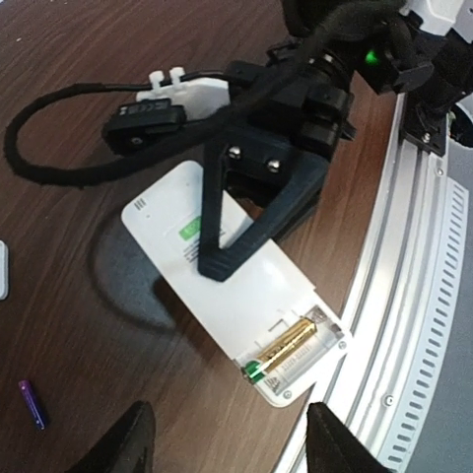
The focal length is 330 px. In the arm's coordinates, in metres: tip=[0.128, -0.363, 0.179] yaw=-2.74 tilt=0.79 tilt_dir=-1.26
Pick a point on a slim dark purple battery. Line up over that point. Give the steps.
Slim dark purple battery: pixel (26, 388)
Going straight down, the gripper lands at: (208, 386)
Error right in the image ≈ -0.154 m
Error up in the image ≈ -0.017 m
Image right, in the arm's axes = (cos(yaw), sin(yaw)) = (cos(-2.74), sin(-2.74)) = (-0.920, -0.391)
Image up, in the arm's axes = (-sin(yaw), cos(yaw)) = (0.391, -0.920)
Move = error right × image right + error up × image up = -0.154 × (-0.920, -0.391) + (-0.017) × (0.391, -0.920) = (0.135, 0.076) m
Goal = tip + move = (0.128, -0.363) + (0.135, 0.076) = (0.263, -0.287) m
Distance to move = √(0.135² + 0.076²) = 0.155 m
Lined up before the move (within 0.02 m)? 0.155 ≥ 0.02, so no
